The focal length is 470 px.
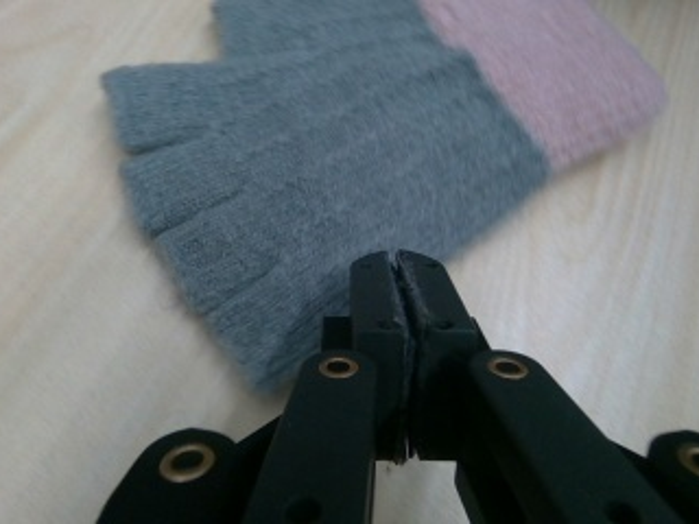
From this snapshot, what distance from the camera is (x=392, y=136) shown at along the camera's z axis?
0.419 feet

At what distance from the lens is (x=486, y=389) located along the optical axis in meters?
0.064

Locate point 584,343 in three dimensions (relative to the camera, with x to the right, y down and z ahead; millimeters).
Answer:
(61, 21, 123)

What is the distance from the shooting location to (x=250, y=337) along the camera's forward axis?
0.314 feet

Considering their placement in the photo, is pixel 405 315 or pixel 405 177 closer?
pixel 405 315

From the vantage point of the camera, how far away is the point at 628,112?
0.512 feet

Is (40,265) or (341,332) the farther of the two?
(40,265)

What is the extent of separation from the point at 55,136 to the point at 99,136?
0.040 feet

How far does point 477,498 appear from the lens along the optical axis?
65 mm

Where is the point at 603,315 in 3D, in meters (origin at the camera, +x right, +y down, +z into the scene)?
(0.069, 0.014, 0.127)

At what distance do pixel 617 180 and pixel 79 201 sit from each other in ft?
0.512

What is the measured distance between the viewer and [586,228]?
0.452 ft

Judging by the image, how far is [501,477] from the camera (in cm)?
6.2

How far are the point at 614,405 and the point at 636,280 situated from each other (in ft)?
0.122

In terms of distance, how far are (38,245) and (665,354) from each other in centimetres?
16.4

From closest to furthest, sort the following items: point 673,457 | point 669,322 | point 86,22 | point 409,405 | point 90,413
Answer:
point 673,457, point 409,405, point 90,413, point 669,322, point 86,22

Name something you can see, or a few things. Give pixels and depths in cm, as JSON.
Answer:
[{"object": "grey knit", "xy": [326, 186], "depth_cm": 11.4}]

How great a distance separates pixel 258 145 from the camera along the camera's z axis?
11.8 centimetres
